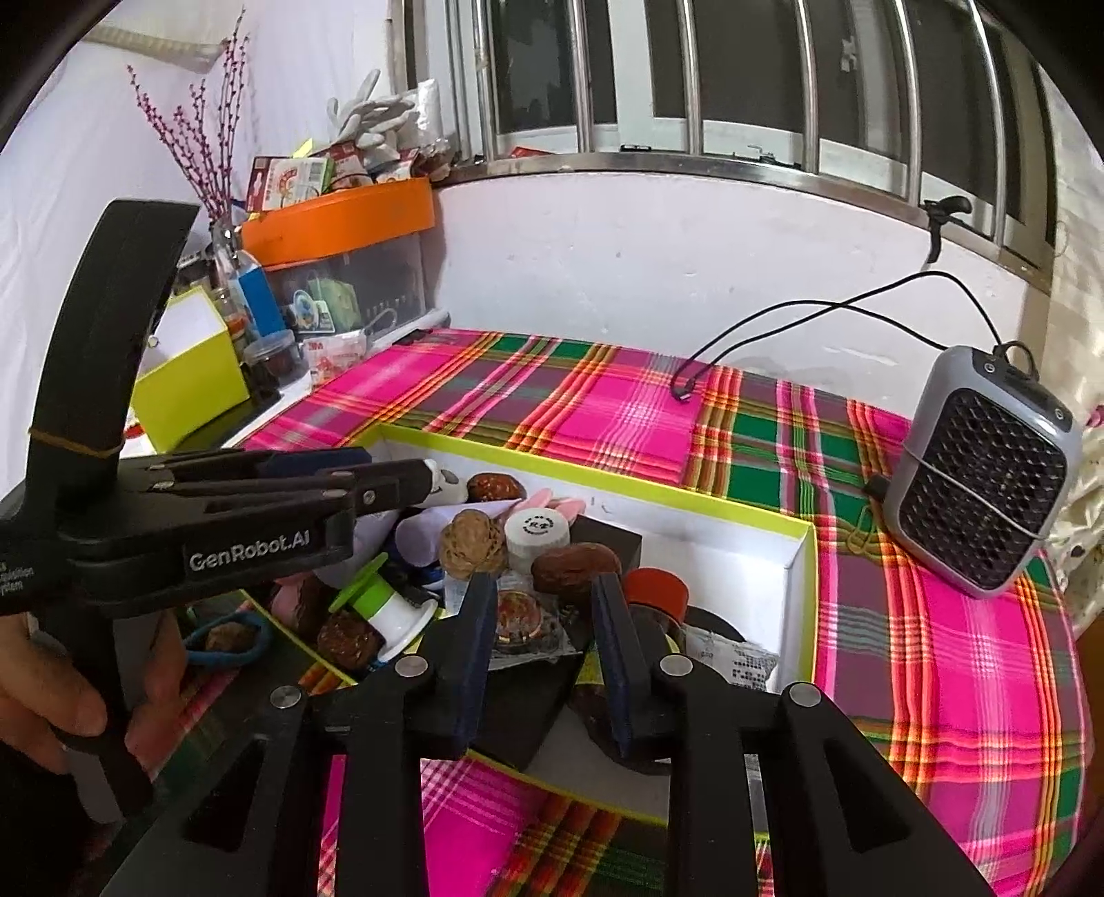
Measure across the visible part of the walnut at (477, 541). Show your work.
Physical size ≈ 2.6 cm
Endpoints: (439, 551), (502, 536)
Size in the image = sqrt((502 - 439)^2 + (551 - 536)^2) = 65 px
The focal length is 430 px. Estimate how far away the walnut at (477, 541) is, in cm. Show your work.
Distance from the camera = focal length * physical size / size in the image = 430 * 2.6 / 65 = 17.2 cm
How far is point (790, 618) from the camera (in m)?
0.173
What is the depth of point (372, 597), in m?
0.148
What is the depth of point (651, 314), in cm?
51.6
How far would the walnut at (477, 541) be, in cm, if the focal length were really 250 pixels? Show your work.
Distance from the camera = focal length * physical size / size in the image = 250 * 2.6 / 65 = 10.0 cm
